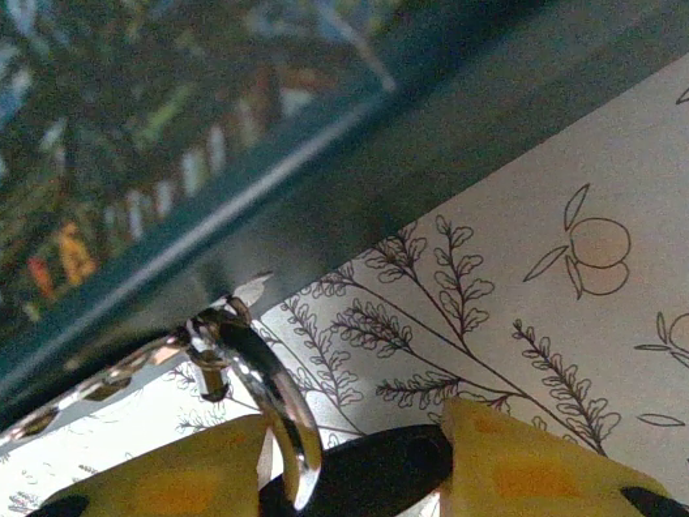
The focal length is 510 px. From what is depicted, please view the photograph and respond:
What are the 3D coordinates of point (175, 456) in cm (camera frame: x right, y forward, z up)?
(-2.5, 7.5, -2.9)

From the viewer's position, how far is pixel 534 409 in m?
0.10

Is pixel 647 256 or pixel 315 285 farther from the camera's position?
pixel 315 285

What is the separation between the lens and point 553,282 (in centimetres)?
9.1

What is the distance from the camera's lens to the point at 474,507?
68mm

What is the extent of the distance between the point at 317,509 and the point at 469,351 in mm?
41

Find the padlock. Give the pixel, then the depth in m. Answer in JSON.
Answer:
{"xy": [373, 485], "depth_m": 0.079}

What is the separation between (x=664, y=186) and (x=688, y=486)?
5.1 cm

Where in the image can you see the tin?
(185, 101)

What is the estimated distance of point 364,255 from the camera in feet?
0.34

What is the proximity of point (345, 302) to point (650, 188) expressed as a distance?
60 millimetres

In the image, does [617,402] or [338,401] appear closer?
[617,402]

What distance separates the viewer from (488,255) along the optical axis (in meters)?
0.10

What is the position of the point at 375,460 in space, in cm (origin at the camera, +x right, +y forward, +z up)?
(0.5, 8.1, -3.2)

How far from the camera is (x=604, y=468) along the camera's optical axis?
0.07 metres

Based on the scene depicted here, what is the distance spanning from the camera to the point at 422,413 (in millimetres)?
104

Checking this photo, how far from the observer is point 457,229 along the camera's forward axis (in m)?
0.10

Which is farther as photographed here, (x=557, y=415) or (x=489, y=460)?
(x=557, y=415)
